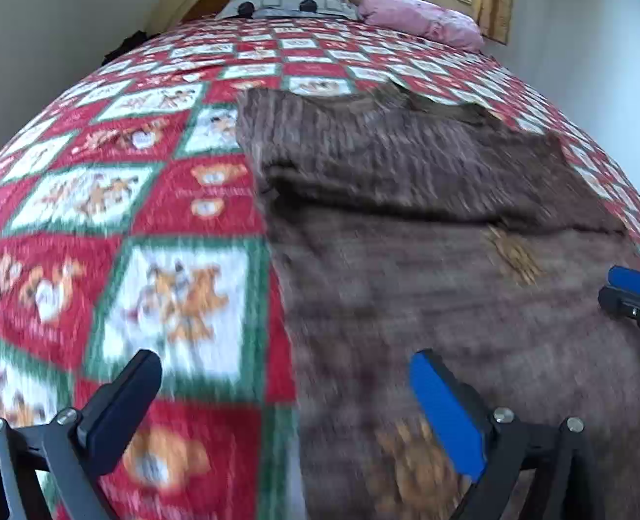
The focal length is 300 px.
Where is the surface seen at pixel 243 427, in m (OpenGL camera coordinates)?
(-0.028, -0.066, -0.102)

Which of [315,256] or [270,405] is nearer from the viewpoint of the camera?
[270,405]

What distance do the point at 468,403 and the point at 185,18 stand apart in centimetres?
175.4

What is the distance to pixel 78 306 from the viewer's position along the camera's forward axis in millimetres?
120

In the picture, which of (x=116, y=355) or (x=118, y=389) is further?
(x=116, y=355)

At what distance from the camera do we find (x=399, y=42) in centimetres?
70.0

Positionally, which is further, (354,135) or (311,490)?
(354,135)

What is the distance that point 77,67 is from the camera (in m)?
0.926

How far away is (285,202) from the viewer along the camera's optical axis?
174 millimetres

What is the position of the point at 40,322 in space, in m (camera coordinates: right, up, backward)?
(-0.153, -0.035, -0.109)

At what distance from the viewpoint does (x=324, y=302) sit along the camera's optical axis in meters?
0.139

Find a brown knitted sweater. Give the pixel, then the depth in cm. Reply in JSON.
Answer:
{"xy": [415, 245], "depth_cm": 17.3}

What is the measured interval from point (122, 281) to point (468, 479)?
195mm

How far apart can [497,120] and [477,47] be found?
3.631 ft

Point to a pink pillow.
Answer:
(419, 20)

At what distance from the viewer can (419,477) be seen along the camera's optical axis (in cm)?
9.0

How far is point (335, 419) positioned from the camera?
0.340ft

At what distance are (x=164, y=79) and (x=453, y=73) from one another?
1.916ft

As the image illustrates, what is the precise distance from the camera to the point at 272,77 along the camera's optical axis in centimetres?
34.3
